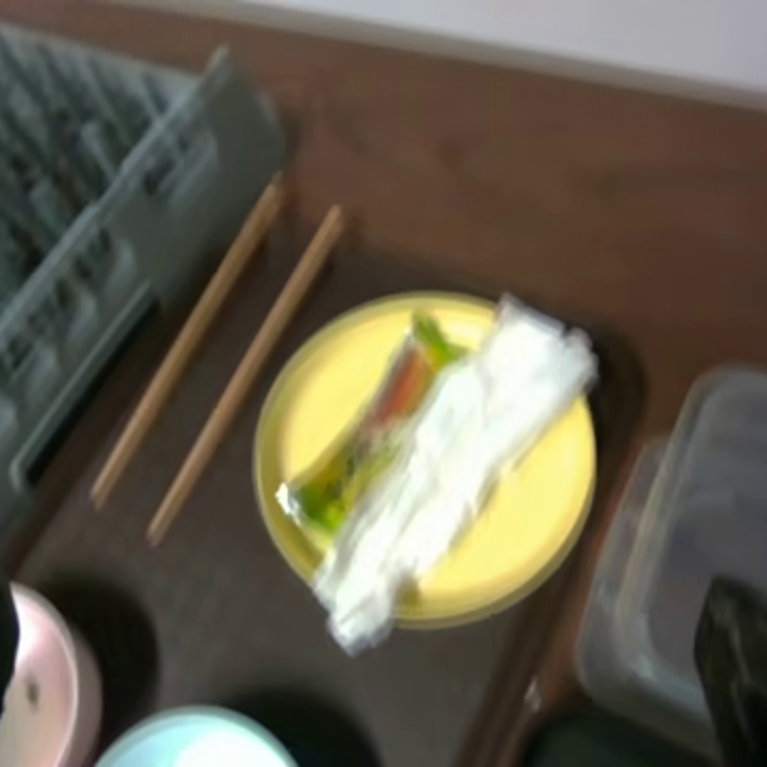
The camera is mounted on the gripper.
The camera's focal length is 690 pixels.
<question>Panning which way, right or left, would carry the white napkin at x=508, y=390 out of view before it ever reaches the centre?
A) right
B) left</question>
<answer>B</answer>
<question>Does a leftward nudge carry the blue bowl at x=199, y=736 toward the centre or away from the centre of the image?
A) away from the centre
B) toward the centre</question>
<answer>A</answer>
